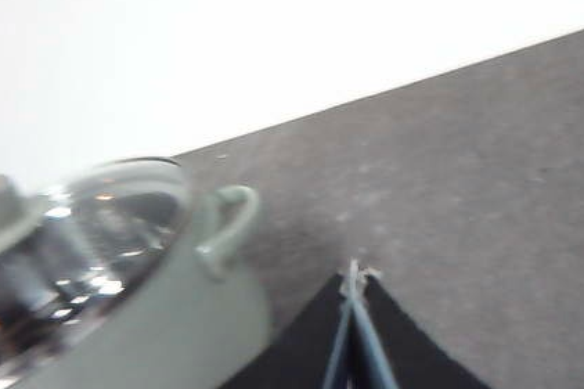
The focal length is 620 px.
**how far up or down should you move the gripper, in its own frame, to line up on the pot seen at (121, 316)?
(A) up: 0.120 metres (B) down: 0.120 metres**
B

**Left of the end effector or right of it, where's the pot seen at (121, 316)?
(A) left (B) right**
A

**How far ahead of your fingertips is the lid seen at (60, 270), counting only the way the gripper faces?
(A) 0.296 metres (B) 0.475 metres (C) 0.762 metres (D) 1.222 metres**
A

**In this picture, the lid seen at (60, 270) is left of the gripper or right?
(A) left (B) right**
A

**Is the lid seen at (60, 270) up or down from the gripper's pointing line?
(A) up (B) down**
B

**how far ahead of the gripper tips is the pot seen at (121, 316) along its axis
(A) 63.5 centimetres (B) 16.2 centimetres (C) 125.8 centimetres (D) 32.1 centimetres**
B

